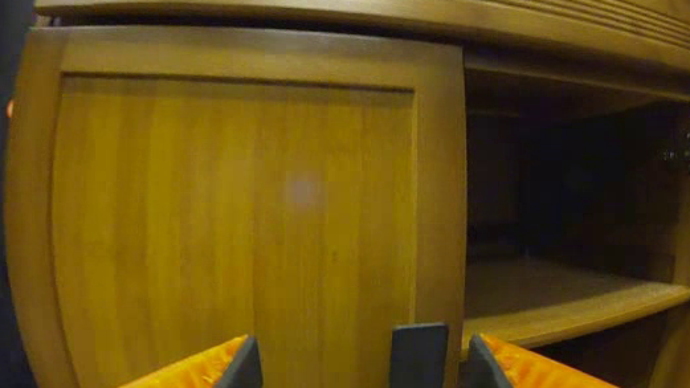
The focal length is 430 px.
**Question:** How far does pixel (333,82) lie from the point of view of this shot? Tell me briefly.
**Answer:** Somewhere near 9.0 inches.

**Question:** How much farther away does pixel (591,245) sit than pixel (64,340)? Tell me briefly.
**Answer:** by 10.5 inches

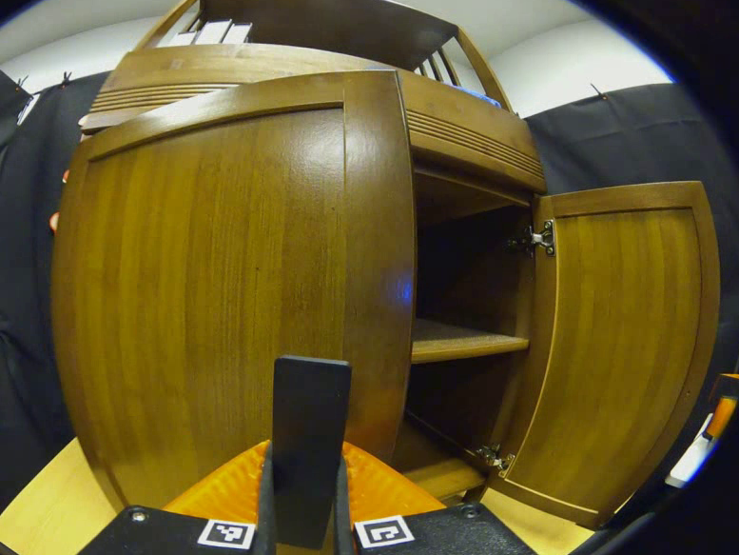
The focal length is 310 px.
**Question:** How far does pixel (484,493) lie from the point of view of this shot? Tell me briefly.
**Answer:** Somewhere near 14.6 inches.

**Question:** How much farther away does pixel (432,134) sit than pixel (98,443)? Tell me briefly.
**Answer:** by 5.7 inches

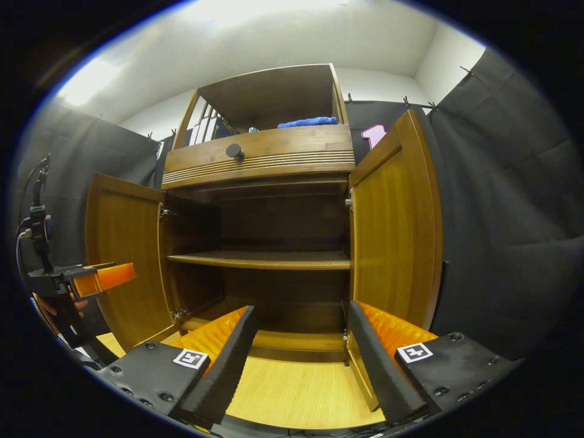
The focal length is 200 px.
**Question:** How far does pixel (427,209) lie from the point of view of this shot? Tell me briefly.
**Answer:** Somewhere near 5.6 inches.

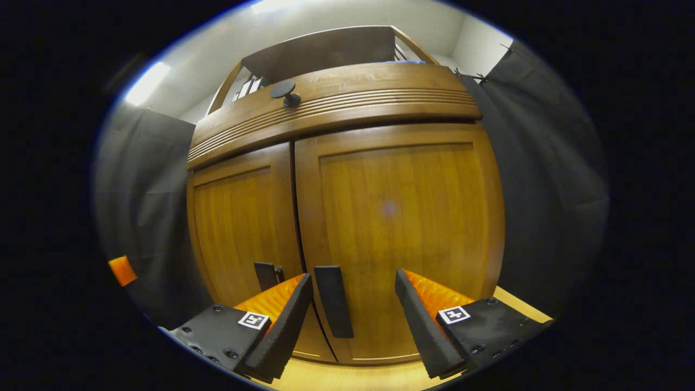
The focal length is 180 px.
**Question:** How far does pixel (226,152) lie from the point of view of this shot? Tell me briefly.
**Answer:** Somewhere near 9.0 inches.

